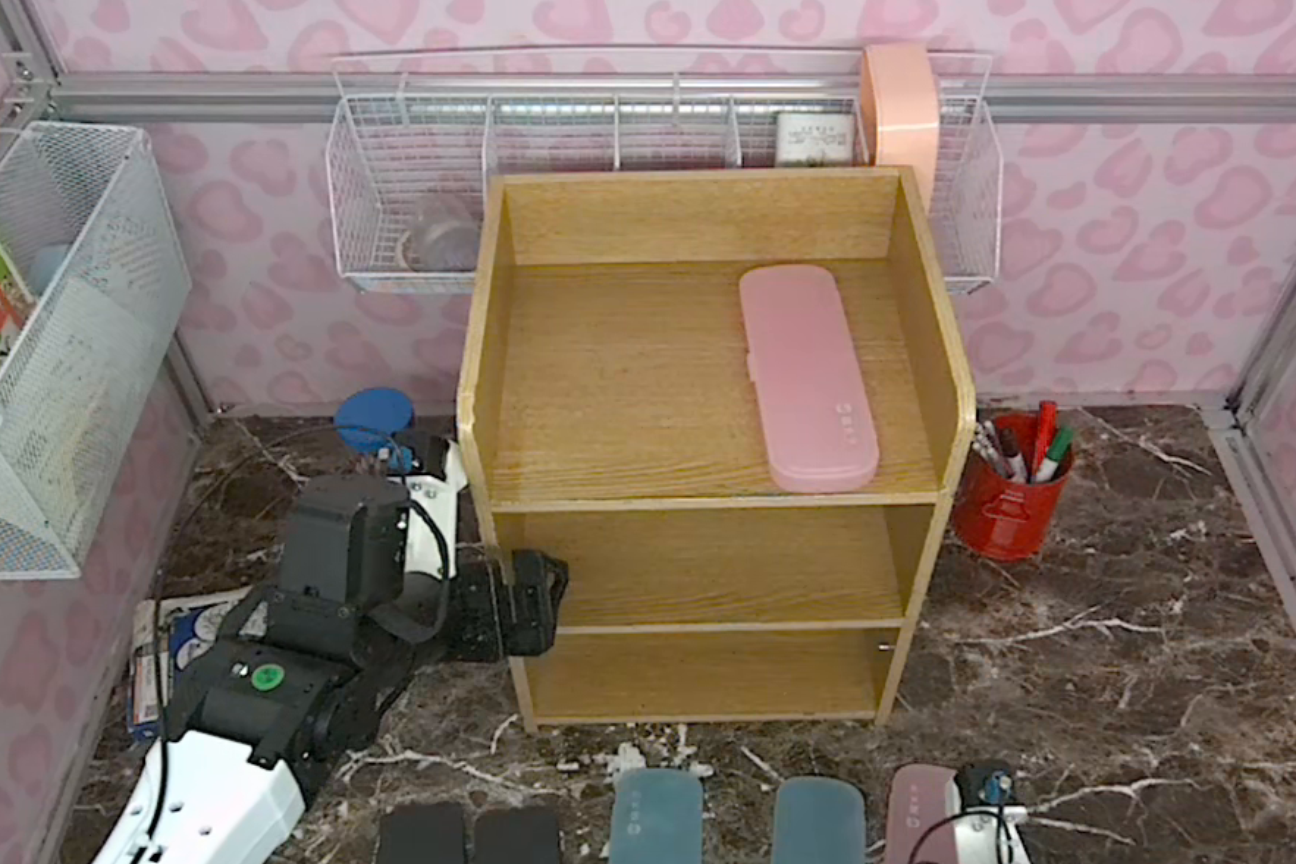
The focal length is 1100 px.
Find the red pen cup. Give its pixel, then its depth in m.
(1004, 505), 1.058 m
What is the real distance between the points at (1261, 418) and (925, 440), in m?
0.72
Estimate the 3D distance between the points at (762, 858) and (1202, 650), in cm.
46.8
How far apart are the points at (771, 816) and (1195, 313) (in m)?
0.73
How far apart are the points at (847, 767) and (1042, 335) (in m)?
0.55
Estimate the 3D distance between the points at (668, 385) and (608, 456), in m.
0.08
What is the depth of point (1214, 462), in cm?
118.2
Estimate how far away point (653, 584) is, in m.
0.88
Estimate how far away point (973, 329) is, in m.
1.21
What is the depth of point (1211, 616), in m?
1.06
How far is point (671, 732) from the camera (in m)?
0.98
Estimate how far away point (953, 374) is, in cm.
69.6
